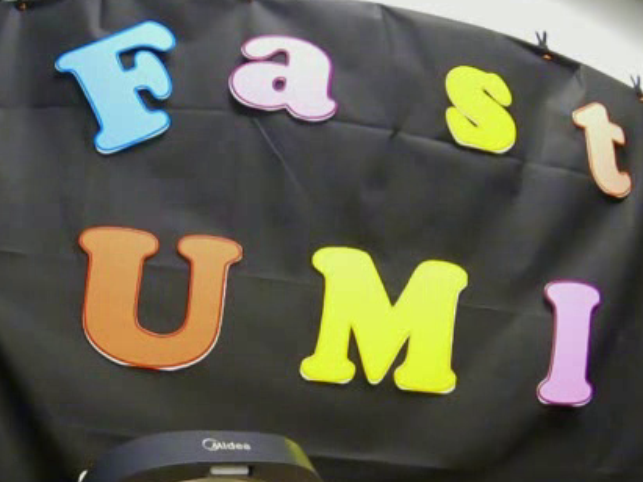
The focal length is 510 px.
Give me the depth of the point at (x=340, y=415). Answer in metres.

0.915 metres

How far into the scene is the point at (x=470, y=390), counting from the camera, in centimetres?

97.8 centimetres

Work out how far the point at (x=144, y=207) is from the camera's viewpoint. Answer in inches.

36.4 inches

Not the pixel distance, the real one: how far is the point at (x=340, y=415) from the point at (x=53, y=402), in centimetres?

55.8 centimetres

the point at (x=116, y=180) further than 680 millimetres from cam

Yes

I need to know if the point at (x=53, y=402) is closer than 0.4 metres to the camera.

No

